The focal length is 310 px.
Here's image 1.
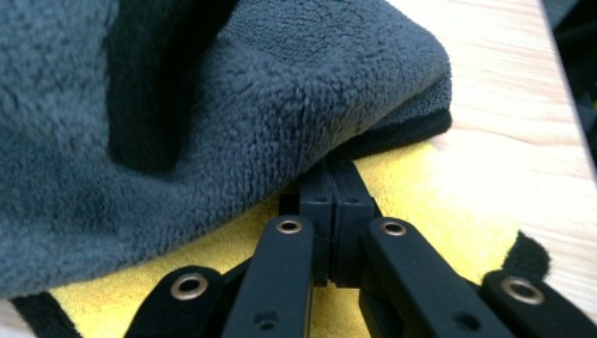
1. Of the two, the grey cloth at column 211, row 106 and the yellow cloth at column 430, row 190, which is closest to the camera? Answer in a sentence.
The nearer to the camera, of the grey cloth at column 211, row 106 and the yellow cloth at column 430, row 190, is the grey cloth.
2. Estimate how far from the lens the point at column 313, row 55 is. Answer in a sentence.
The z-distance from the camera to the point at column 313, row 55 is 8.5 cm.
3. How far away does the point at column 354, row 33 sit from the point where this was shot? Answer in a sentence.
The distance from the camera to the point at column 354, row 33 is 8.3 cm.
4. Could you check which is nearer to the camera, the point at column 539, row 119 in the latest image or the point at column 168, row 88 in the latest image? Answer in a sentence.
Of the point at column 539, row 119 in the latest image and the point at column 168, row 88 in the latest image, nearest the camera position is the point at column 168, row 88 in the latest image.
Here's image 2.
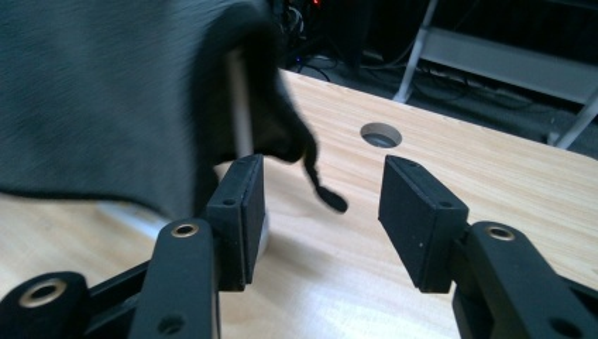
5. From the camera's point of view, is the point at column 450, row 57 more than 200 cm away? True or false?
False.
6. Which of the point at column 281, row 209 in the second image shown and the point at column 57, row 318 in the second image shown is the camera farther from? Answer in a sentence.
For the point at column 281, row 209 in the second image shown versus the point at column 57, row 318 in the second image shown, the deeper object is the point at column 281, row 209 in the second image shown.
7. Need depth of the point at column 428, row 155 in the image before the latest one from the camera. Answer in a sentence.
Seen from the camera, the point at column 428, row 155 in the image before the latest one lies at a depth of 11.1 cm.
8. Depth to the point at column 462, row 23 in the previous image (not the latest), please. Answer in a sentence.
The point at column 462, row 23 in the previous image (not the latest) has a depth from the camera of 17.9 cm.
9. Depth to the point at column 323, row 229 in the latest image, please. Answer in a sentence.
The point at column 323, row 229 in the latest image is at a depth of 26.6 cm.
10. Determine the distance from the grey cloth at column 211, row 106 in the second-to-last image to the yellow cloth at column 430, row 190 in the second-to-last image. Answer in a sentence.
The estimated distance from the yellow cloth at column 430, row 190 in the second-to-last image to the grey cloth at column 211, row 106 in the second-to-last image is 7.4 cm.
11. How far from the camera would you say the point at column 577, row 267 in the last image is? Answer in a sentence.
In camera coordinates, the point at column 577, row 267 in the last image has a depth of 25.1 cm.
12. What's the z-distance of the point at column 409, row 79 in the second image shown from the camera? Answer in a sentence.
The depth of the point at column 409, row 79 in the second image shown is 153.7 cm.
